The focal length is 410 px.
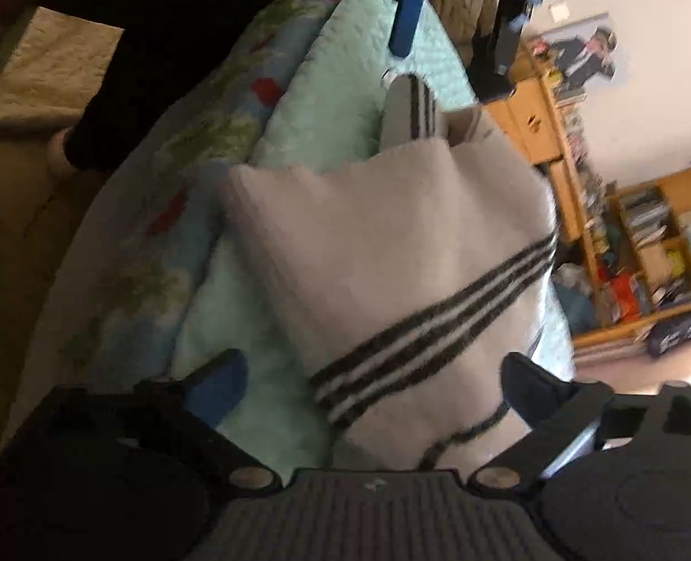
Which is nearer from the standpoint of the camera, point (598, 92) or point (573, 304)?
point (598, 92)

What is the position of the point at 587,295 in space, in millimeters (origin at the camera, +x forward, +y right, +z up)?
(2202, 1427, -104)

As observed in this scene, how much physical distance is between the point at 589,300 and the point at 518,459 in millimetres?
2547

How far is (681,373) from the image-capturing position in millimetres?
1820

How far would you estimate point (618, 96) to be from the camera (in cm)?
177.5

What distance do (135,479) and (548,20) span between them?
7.094 ft

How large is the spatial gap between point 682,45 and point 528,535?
8.341ft

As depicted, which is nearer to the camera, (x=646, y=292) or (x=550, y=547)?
(x=550, y=547)

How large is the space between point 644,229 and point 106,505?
283.6cm

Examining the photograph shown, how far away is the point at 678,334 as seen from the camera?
1.823 m

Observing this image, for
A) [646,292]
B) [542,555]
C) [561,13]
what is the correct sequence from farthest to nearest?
[646,292], [561,13], [542,555]

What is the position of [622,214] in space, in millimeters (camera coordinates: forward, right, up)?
(2231, 1750, 403)

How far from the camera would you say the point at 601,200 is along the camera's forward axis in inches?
88.11

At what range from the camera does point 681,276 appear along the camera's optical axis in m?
1.938

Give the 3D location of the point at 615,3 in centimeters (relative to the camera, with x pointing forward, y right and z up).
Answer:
(135.7, 126.7, 131.1)

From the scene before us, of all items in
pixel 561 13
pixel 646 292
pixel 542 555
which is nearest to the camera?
pixel 542 555

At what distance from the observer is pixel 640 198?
2.243 metres

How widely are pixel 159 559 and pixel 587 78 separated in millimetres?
2312

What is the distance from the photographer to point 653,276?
199.7 centimetres

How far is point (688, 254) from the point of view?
75.07 inches

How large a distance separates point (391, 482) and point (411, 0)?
27.5 centimetres

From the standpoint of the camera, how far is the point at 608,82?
1.725 m

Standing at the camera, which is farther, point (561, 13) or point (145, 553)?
point (561, 13)
